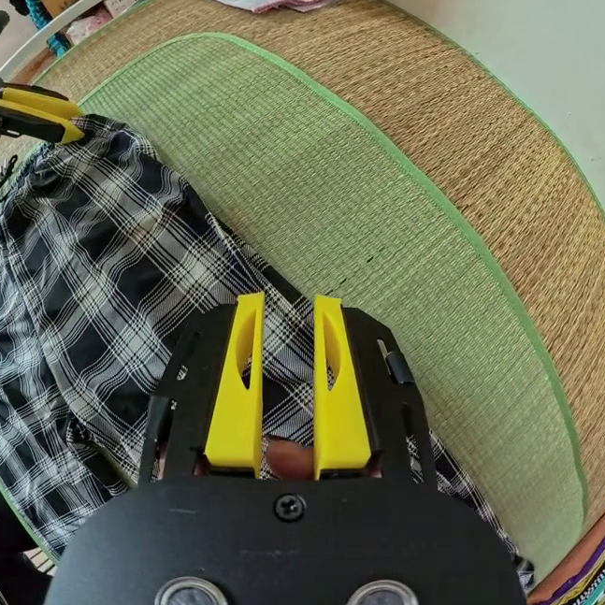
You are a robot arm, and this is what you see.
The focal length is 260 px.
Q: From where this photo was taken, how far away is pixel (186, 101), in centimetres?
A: 20.7 cm or so.
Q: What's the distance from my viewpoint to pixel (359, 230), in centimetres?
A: Somewhere near 19.4 cm.
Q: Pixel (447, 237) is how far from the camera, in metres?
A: It's 0.194 m away.
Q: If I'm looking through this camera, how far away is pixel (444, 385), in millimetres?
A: I'd say 189 mm.
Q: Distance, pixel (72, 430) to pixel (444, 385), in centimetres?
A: Roughly 32.1 cm.
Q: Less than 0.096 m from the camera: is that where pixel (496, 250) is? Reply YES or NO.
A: NO
